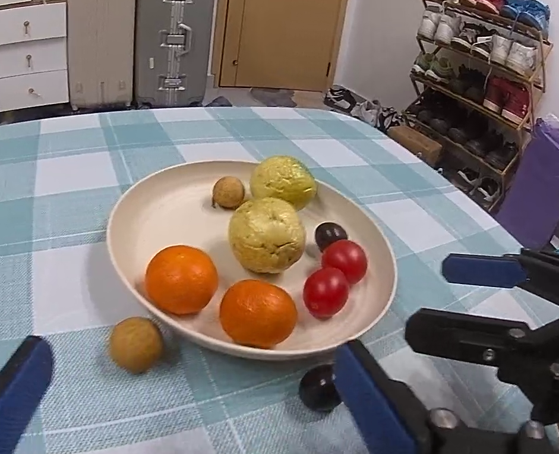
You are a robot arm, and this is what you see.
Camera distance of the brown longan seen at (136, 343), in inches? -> Depth: 6.8 in.
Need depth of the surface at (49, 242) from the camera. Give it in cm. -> I'd estimate 24.8 cm.
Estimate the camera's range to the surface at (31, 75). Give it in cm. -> 130.5 cm from the camera.
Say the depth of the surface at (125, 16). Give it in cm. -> Approximately 136.5 cm.
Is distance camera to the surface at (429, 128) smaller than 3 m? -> yes
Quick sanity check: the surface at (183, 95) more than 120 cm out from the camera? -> yes
